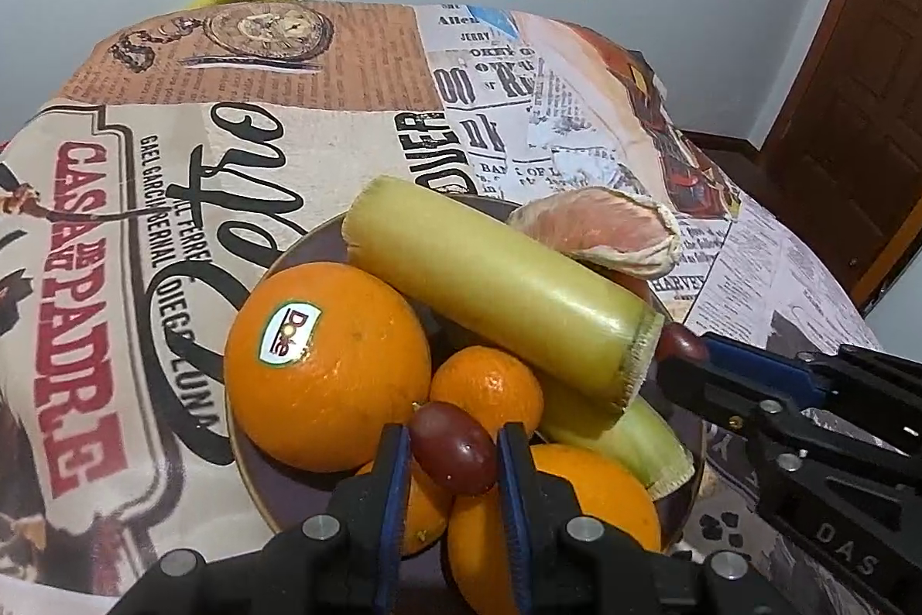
If this photo were flipped left to right, would the long yellow-green stalk at column 480, row 273 appear to the right or left of the biggest orange at column 325, row 350? Return JSON. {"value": "left"}
After a horizontal flip of this frame, like a selfie preview, where would the dark plate at column 286, row 496 appear: left or right? Return JSON. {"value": "right"}
To fix the centring error on the dark plate at column 286, row 496, should the camera be rotated right or left? Return JSON. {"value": "left"}
